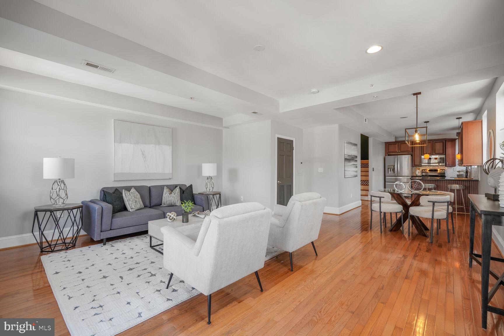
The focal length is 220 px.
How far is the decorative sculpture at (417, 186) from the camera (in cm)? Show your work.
Opposite edges: (408, 186), (424, 186)
Physical span ≈ 30.8 cm
Apparent span = 424 - 408 = 16 px
Depth = focal length × physical span / apparent span = 220 × 30.8 / 16 = 423.5 cm
